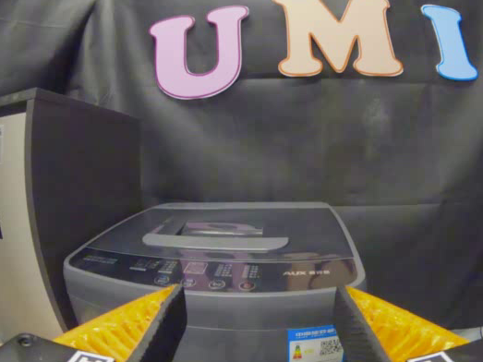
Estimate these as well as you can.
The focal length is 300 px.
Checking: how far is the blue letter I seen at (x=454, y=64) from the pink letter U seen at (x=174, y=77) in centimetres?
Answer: Best guess: 79.4 cm.
